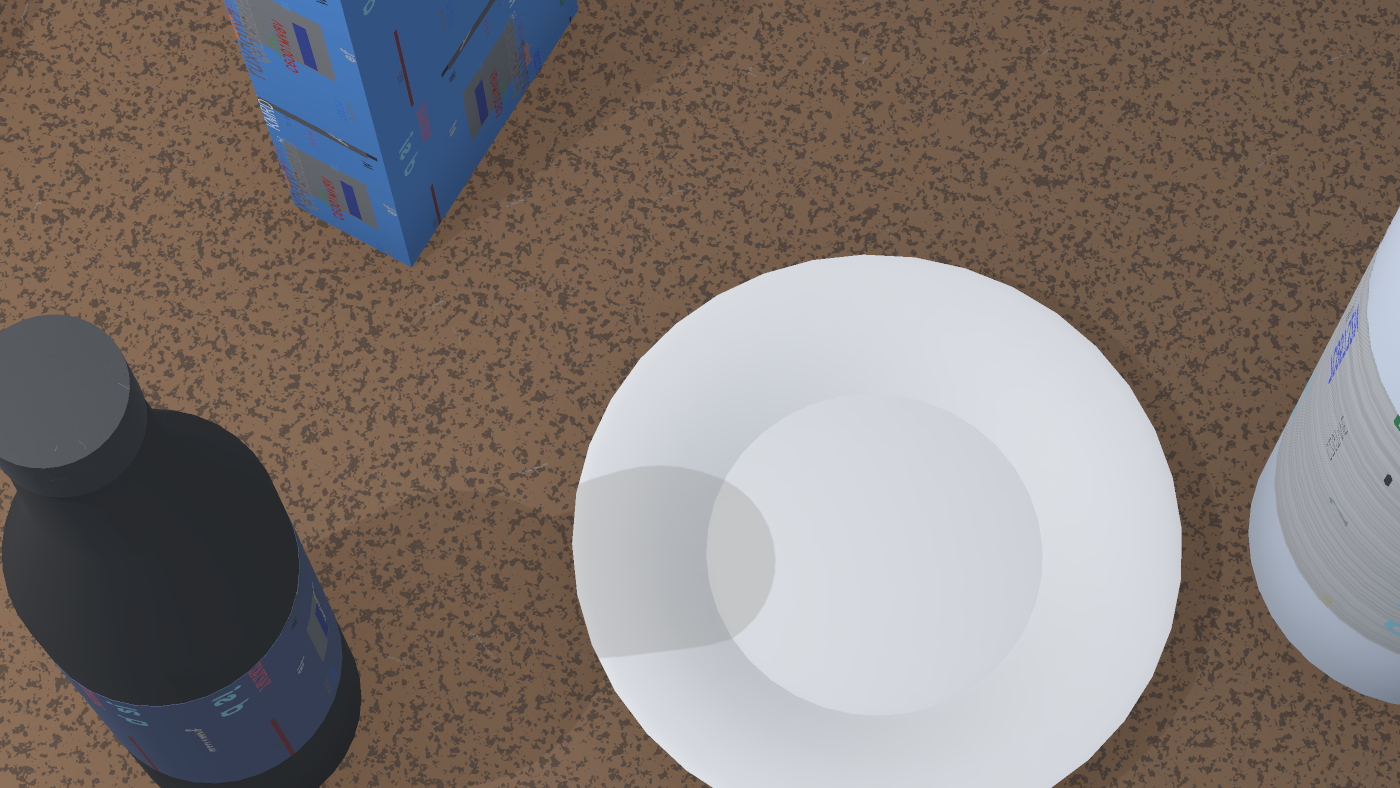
**At what distance from the camera does the plate at pixel 877,535 appear? Tell me briefly.**
Approximately 77.0 cm.

**Work out how far the spot at 534,303 is from the camera's viewpoint. Tell me briefly.**
It's 79.8 cm away.

**I want to know how far the bottle at pixel 165,573 is from the camera. Tell me briefly.**
Close to 59.8 cm.

**distance camera the spot at 1004,774
Tell me briefly.**
Maybe 73.6 cm.

